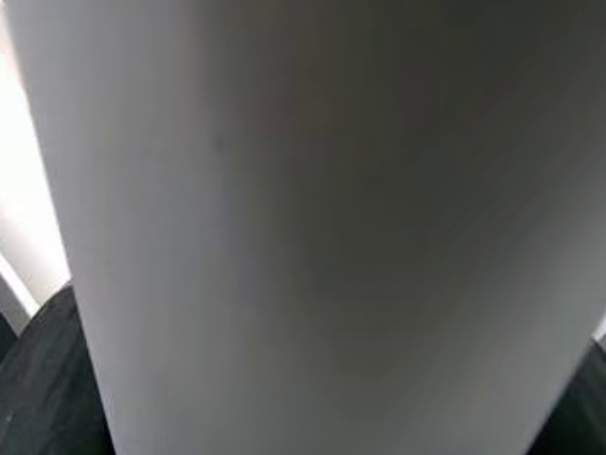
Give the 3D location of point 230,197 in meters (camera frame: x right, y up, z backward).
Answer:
(-0.005, 0.002, -0.049)

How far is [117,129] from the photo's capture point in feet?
0.159

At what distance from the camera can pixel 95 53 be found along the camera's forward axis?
0.150 feet

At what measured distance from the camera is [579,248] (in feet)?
0.178

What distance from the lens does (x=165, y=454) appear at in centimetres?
5.7

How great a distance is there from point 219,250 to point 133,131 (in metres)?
0.011

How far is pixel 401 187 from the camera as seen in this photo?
0.158ft

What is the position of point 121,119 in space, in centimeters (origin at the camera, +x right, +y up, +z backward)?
(-1.3, 0.8, -4.8)

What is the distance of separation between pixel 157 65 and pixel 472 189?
0.023 meters

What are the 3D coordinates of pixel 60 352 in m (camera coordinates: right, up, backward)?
(-0.023, -0.012, -0.064)

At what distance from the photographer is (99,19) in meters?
0.044

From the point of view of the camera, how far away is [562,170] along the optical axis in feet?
0.160

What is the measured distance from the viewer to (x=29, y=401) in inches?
2.32

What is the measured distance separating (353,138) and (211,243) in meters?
0.014

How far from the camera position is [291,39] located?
4.3cm

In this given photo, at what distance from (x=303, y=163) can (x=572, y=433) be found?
0.119 feet
